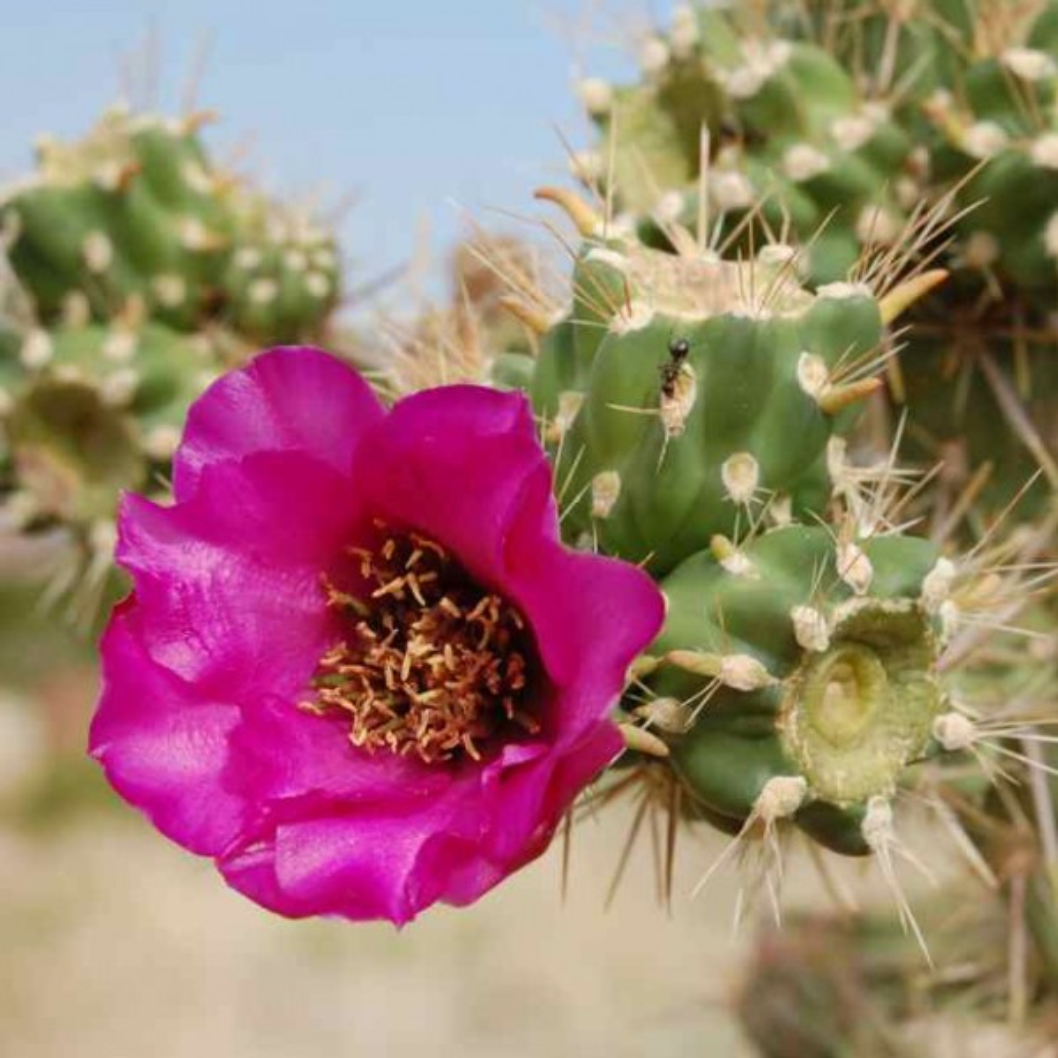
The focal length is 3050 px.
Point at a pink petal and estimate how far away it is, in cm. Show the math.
Location: (166, 745)
Edges: (108, 628), (221, 852)
Span in the image = sqrt((221 - 108)^2 + (852 - 628)^2) = 251 px
Physical span ≈ 2.7 cm
Distance = focal length * physical span / span in the image = 3050 * 2.7 / 251 = 32.8 cm
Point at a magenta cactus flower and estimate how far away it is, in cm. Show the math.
Location: (360, 646)
Edges: (323, 355), (397, 921)
Span in the image = sqrt((397 - 323)^2 + (921 - 355)^2) = 571 px
Physical span ≈ 6.1 cm
Distance = focal length * physical span / span in the image = 3050 * 6.1 / 571 = 32.6 cm
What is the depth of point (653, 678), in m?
0.332
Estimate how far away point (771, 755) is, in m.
0.331
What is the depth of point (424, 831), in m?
0.312
